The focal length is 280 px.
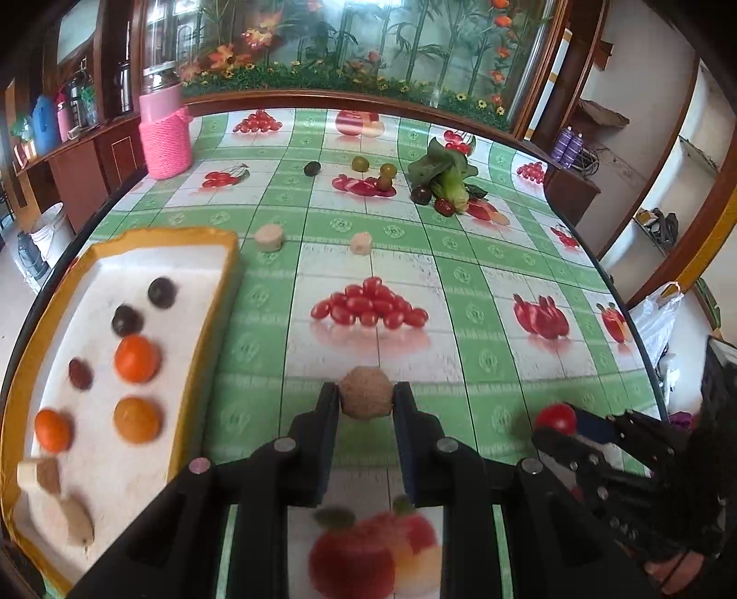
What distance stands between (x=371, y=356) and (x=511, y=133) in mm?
1446

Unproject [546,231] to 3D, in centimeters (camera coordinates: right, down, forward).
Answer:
(32.1, -15.0, 40.6)

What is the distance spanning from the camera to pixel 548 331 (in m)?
0.258

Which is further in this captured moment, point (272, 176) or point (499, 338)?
point (272, 176)

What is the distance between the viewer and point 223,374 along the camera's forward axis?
6.89 inches

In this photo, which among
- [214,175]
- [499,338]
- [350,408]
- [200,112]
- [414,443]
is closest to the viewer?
[414,443]

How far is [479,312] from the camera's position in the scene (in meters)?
0.252

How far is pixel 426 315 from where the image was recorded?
0.237 metres

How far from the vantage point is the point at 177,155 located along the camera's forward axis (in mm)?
294

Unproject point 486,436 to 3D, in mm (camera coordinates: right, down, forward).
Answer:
(90, 87, 181)

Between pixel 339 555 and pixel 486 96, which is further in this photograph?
pixel 486 96

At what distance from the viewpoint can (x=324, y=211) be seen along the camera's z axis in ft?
0.982

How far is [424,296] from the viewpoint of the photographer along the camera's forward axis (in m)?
0.249

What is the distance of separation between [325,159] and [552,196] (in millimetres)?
1327

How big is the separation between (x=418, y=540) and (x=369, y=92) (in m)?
1.316

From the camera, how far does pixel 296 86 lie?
849 millimetres

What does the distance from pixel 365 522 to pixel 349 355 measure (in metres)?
0.115
